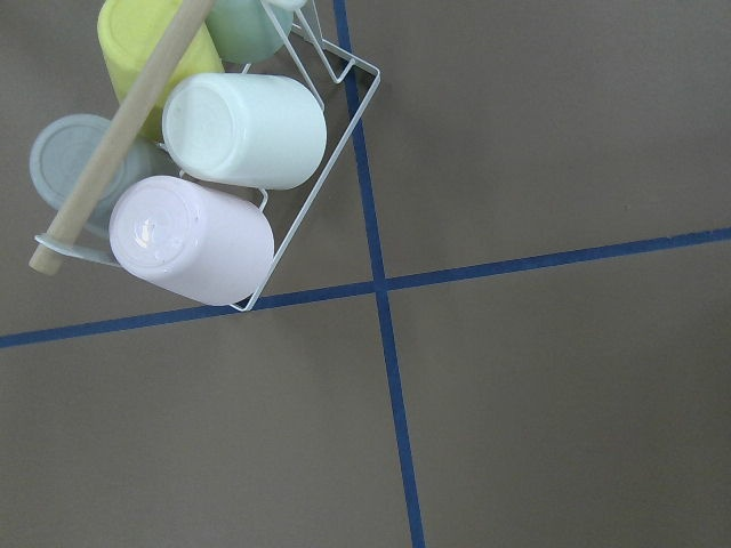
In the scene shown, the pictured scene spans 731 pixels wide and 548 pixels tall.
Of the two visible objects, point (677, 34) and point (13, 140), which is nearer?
point (677, 34)

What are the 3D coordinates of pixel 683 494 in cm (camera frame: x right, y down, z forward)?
(24.6, 16.9, 41.0)

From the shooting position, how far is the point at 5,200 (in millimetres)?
460

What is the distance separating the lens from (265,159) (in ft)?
1.005

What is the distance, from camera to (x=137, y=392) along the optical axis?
44.2 centimetres

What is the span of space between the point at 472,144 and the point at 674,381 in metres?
0.248

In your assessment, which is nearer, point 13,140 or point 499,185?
point 499,185

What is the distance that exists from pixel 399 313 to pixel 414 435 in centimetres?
9.8

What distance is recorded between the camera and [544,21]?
17.47 inches

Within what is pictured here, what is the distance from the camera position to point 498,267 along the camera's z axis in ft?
1.416

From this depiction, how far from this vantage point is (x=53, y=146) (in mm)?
288

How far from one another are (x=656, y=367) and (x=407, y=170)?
25.3 centimetres

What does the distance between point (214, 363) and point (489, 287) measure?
0.769ft

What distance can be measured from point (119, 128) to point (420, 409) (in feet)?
0.964

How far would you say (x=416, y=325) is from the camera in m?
0.432

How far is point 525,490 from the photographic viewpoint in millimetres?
418

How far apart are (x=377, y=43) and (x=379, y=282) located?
0.203m

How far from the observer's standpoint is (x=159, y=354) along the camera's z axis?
44.3cm

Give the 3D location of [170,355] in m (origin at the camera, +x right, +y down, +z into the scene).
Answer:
(-0.162, 0.065, 0.442)

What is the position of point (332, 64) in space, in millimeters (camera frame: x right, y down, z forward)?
(-28, -181, 451)
